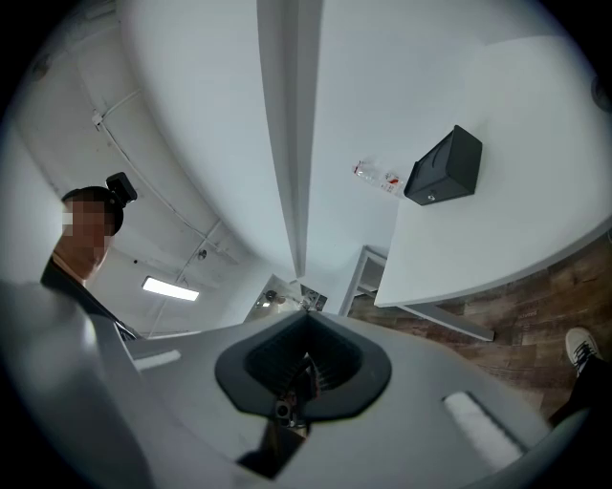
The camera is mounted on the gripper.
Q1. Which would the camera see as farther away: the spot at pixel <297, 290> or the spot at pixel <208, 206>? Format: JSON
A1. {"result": "spot at pixel <297, 290>"}

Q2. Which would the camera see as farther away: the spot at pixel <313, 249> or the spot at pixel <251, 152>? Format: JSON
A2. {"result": "spot at pixel <313, 249>"}

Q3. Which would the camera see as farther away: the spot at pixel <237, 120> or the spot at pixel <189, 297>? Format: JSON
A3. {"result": "spot at pixel <189, 297>"}

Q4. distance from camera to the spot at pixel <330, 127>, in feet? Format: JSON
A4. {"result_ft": 2}

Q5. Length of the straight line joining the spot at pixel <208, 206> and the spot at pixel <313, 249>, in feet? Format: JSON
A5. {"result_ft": 7}

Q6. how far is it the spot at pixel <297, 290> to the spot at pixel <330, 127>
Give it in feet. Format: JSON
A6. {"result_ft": 15}

